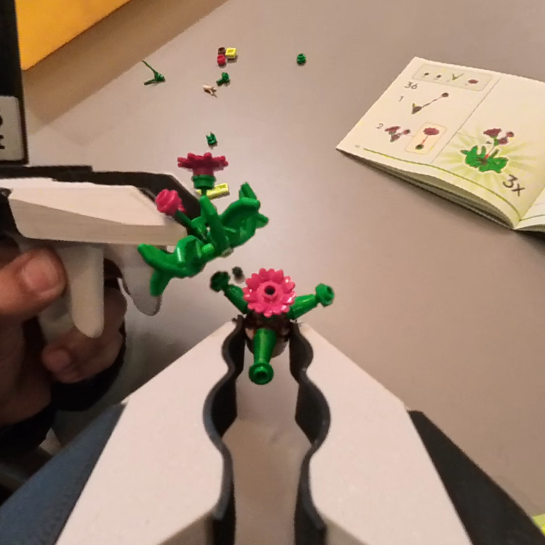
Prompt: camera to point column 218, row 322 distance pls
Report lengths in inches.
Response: 11.0 inches

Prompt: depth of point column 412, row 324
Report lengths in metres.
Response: 0.259 metres

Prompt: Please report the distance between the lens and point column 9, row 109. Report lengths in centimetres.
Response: 23.2 centimetres

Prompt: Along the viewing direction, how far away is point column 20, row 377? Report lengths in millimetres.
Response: 216 millimetres

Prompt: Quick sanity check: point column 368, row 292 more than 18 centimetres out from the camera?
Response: yes

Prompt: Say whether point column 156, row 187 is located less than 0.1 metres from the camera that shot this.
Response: no

